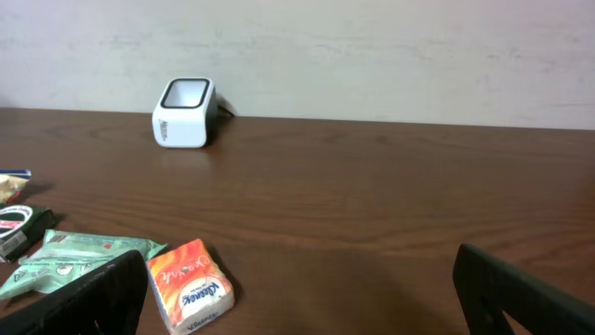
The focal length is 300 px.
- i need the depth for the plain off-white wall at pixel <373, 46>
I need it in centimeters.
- 53.0 centimeters
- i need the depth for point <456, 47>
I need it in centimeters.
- 51.6 centimeters
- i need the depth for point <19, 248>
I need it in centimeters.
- 30.5 centimeters
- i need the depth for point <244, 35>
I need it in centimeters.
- 54.4 centimeters
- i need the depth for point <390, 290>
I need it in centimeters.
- 27.2 centimeters
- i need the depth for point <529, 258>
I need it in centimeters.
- 29.9 centimeters
